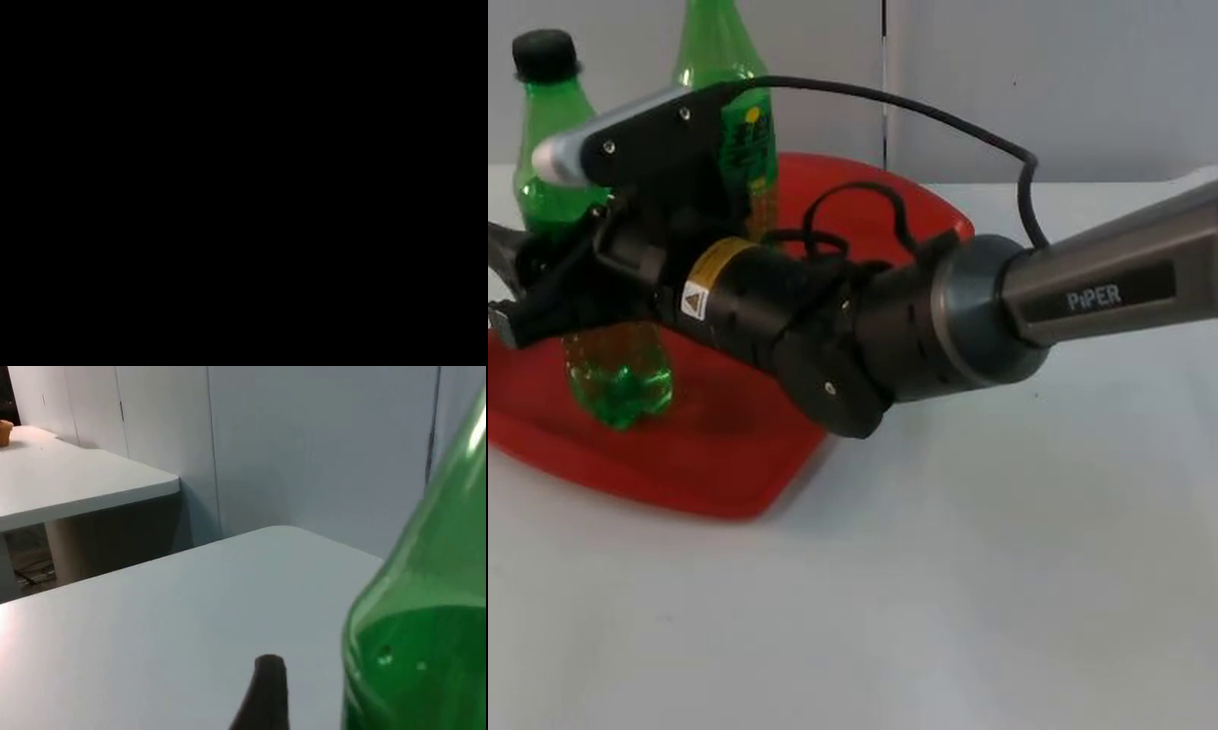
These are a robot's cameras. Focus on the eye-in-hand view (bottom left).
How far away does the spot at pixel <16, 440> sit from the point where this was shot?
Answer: The spot at pixel <16, 440> sits about 139.2 cm away.
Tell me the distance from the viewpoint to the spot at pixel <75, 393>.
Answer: 117.5 cm from the camera.
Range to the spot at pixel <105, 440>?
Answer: 109.7 cm or so.
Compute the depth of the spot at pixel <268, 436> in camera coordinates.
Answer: 59.8 cm, roughly.
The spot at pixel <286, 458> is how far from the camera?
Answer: It's roughly 58.1 cm from the lens.
